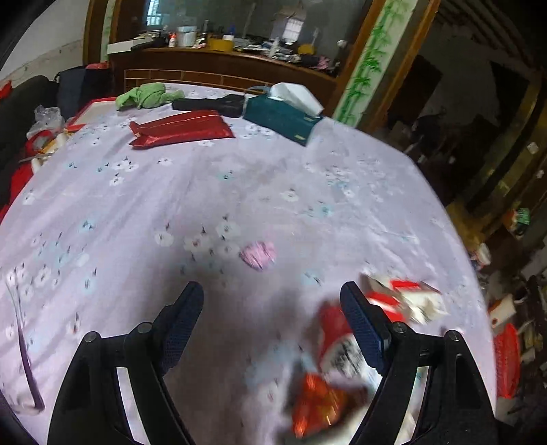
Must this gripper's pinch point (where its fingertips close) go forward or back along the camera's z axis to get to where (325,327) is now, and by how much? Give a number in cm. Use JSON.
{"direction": "forward", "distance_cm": 2.7}

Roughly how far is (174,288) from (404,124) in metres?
3.93

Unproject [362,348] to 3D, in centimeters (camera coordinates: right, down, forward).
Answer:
(4.1, 5.5, 7.9)

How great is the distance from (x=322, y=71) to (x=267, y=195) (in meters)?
0.88

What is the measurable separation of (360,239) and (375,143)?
445mm

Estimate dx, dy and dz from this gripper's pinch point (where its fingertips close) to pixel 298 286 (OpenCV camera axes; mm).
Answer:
(26, 23, 68)

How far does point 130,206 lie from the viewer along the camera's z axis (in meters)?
0.20

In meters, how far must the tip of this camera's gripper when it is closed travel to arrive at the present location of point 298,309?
0.07

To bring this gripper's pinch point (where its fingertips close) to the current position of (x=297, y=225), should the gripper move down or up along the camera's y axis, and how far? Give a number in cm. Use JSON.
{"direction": "up", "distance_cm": 3.7}

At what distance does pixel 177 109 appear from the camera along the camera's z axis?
1.159ft

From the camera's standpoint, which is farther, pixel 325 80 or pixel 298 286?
pixel 325 80

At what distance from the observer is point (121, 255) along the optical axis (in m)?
0.16

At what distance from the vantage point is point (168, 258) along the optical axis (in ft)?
0.58

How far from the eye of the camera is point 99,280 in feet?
0.46

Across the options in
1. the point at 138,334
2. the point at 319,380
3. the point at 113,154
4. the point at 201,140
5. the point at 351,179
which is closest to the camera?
the point at 138,334

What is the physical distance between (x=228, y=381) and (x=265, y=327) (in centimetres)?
5.8

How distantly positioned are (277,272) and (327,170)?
8.81 inches

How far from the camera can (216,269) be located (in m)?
0.19

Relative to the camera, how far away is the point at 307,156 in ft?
1.19

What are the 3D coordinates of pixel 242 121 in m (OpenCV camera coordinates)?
(-0.060, -0.216, 0.386)

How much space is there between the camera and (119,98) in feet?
0.93

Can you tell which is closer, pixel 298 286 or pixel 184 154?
pixel 298 286

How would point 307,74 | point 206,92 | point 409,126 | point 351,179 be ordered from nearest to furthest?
point 351,179 → point 206,92 → point 307,74 → point 409,126

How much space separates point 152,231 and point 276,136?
288mm

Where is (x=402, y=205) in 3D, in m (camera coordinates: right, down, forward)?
(0.262, -0.045, 0.365)

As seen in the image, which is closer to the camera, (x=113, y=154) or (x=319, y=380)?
(x=319, y=380)

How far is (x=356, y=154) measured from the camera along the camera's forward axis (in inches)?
17.40
